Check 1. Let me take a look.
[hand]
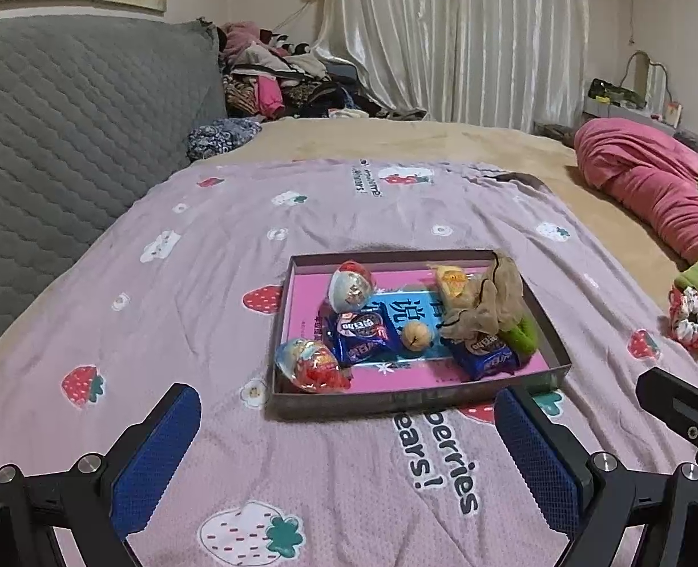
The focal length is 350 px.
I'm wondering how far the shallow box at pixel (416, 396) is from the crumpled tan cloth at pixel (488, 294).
0.12 m
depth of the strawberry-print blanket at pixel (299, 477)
0.26 m
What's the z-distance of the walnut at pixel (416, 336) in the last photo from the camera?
0.36 m
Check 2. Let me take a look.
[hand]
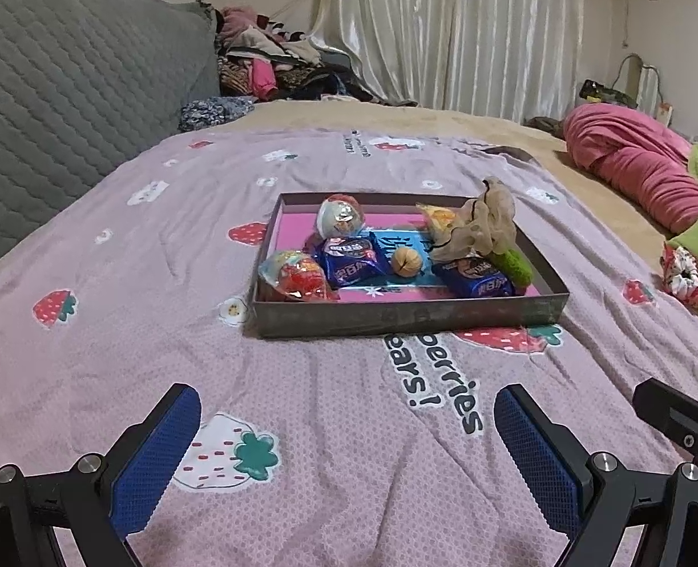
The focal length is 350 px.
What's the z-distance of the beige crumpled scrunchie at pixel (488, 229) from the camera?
0.31 m
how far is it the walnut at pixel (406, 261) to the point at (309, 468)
0.22 m
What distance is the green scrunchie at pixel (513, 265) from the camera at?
0.32 m
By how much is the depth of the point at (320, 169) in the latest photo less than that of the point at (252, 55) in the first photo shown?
0.93 m
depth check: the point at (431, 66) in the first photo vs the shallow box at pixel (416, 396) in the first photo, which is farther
the point at (431, 66) in the first photo
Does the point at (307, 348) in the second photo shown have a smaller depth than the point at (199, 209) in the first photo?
yes
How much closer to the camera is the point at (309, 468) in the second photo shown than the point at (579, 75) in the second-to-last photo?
1.97 m
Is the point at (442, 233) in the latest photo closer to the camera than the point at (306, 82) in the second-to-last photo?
yes
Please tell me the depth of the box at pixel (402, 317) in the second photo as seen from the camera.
0.30 m
